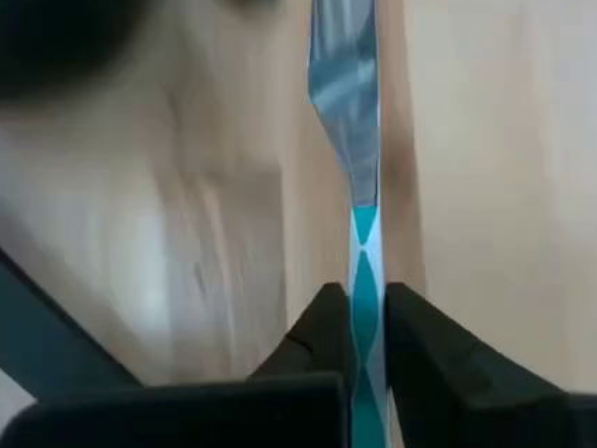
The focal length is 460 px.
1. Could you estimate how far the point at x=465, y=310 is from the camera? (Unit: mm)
150 millimeters
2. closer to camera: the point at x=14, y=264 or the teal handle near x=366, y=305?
the teal handle near x=366, y=305
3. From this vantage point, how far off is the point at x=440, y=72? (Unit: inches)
6.5 inches
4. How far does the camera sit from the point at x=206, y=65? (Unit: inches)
6.5 inches
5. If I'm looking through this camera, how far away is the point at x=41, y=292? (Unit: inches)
5.9 inches
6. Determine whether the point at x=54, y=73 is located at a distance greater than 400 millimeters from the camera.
nope
